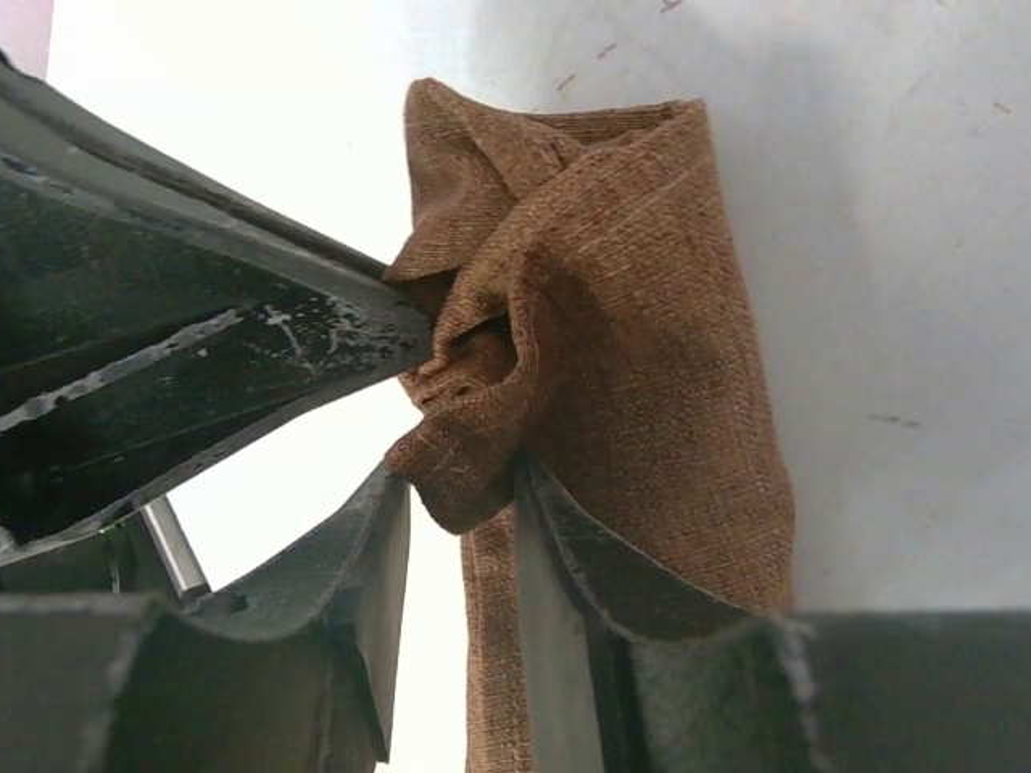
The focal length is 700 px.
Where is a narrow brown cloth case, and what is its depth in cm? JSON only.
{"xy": [569, 261], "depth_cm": 11.3}
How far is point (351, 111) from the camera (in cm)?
20.4
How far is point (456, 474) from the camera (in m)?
0.131
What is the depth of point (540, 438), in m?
0.134
